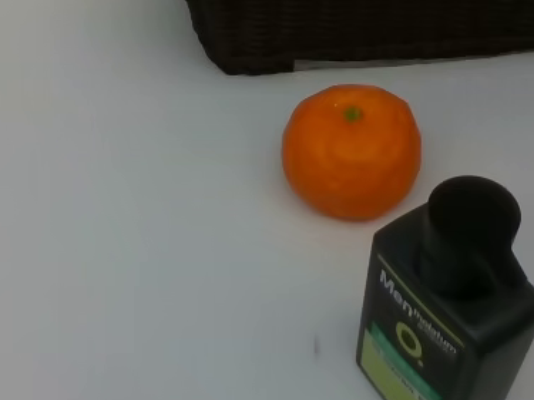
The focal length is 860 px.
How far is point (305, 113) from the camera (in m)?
0.454
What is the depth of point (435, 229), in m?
0.300
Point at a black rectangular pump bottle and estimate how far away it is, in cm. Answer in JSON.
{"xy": [452, 311], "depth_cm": 31.5}
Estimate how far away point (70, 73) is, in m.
0.534
